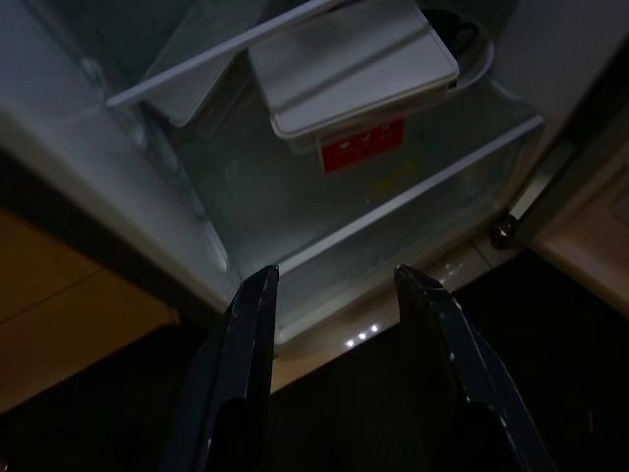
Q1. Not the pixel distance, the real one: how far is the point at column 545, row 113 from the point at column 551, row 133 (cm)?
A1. 3.0 cm.

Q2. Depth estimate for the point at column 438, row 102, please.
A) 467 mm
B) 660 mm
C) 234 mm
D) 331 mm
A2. A) 467 mm

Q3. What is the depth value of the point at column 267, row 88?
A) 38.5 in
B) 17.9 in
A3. B) 17.9 in

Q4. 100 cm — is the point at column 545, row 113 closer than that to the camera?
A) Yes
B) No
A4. A) Yes

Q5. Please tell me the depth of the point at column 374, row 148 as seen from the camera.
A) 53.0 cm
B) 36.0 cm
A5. A) 53.0 cm

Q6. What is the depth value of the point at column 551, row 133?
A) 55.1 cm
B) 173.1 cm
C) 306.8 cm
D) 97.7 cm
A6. A) 55.1 cm

